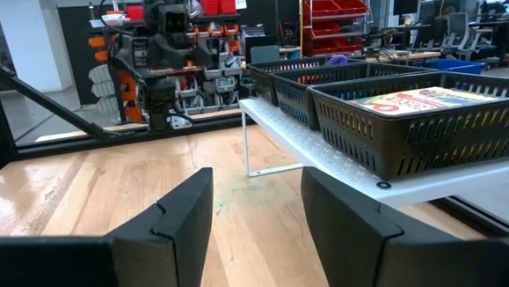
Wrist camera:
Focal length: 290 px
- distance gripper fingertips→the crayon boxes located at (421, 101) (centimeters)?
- 18.4 centimeters
